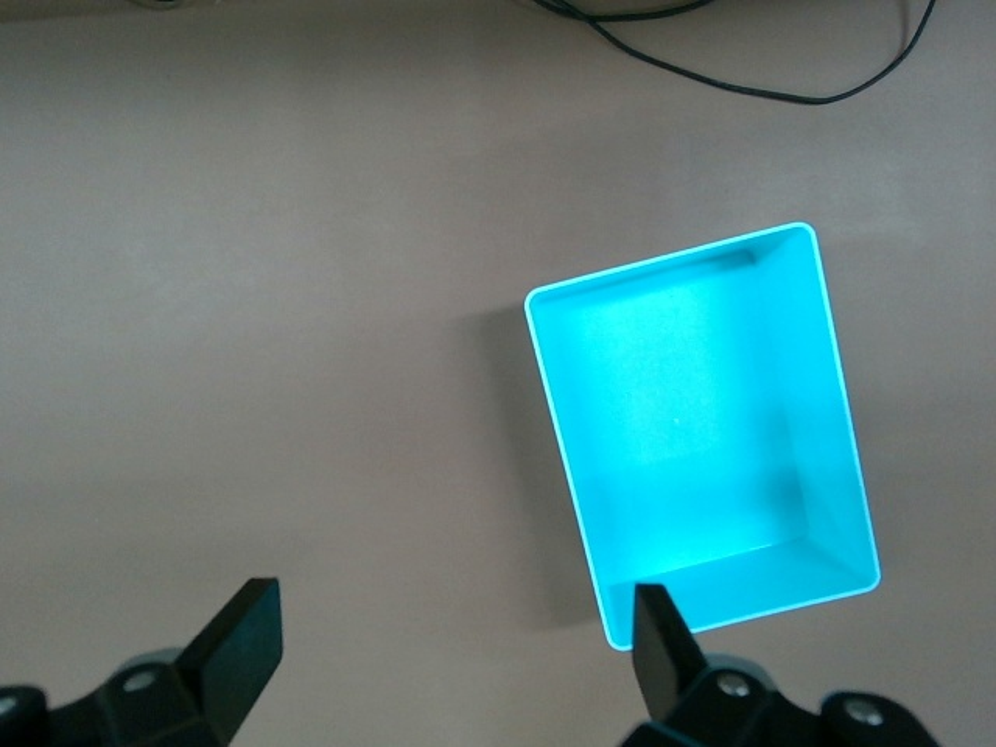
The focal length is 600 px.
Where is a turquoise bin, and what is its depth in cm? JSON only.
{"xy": [690, 364], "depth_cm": 58.8}
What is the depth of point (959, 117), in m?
0.565
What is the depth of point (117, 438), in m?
0.597
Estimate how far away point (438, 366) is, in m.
0.590
